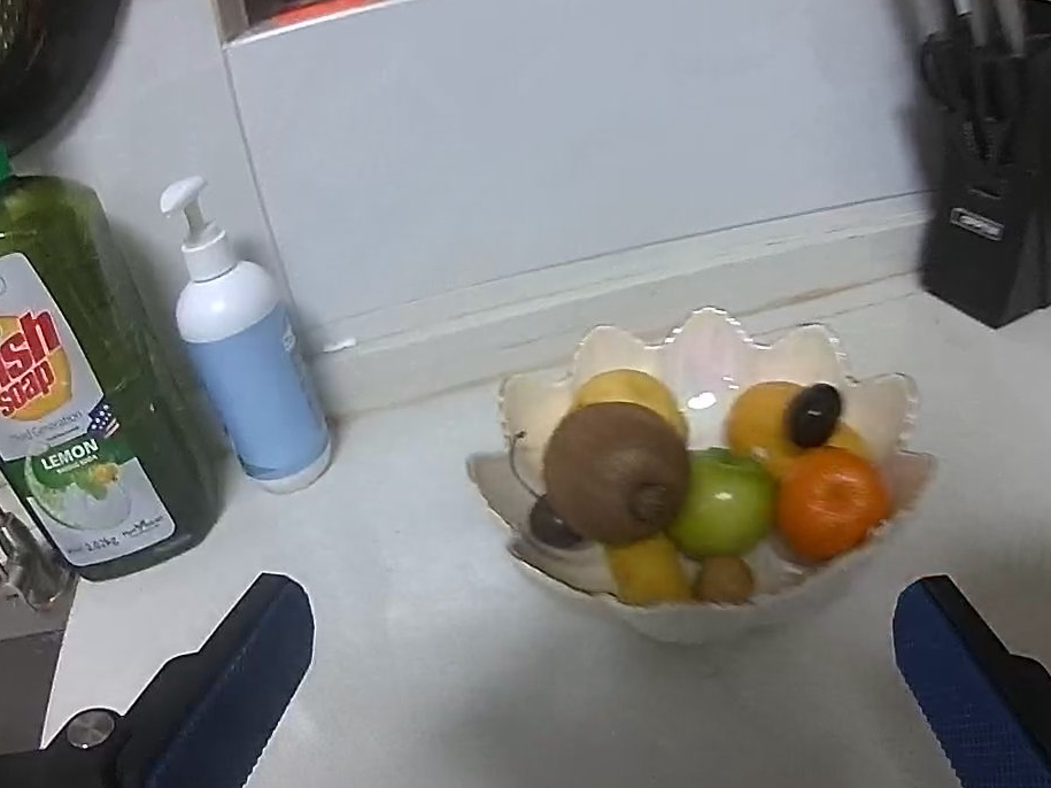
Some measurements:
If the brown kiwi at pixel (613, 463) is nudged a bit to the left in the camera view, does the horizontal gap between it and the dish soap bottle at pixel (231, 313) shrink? Yes.
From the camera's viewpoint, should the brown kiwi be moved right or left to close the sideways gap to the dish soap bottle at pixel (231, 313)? Left.
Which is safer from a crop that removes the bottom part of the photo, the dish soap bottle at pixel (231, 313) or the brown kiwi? The dish soap bottle.
